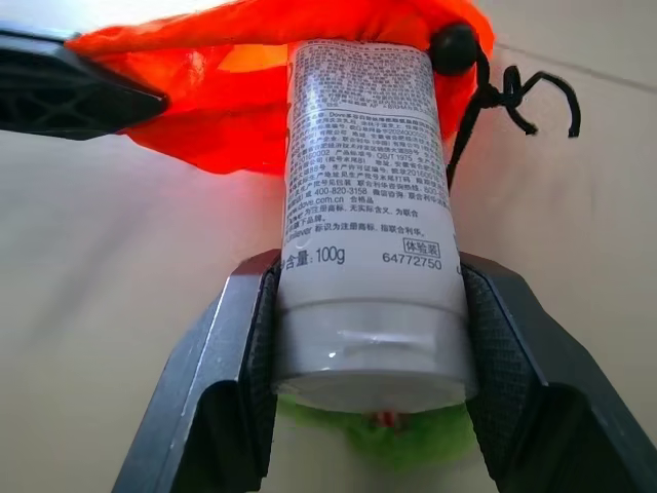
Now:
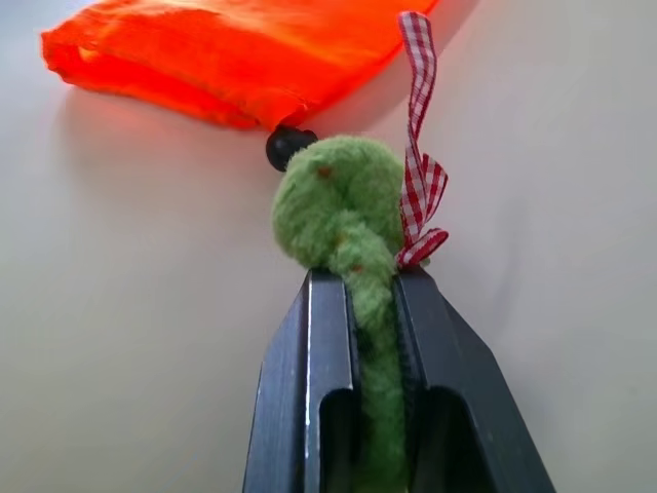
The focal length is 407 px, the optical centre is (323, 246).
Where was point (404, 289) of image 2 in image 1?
on the gripper
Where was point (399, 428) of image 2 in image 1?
on the gripper
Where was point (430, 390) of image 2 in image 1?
on the gripper
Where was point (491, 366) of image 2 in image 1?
on the gripper
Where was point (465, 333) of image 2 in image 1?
on the gripper
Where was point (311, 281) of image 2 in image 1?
on the gripper
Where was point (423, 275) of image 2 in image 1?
on the gripper
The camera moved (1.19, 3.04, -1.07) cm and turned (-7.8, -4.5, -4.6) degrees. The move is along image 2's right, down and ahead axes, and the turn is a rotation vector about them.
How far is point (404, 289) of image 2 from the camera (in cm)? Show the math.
Match in image 1: it moves with the camera, so can't triangulate
Depth: about 7.2 cm
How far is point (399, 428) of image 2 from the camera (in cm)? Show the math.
Match in image 1: it moves with the camera, so can't triangulate
Depth: about 6.2 cm
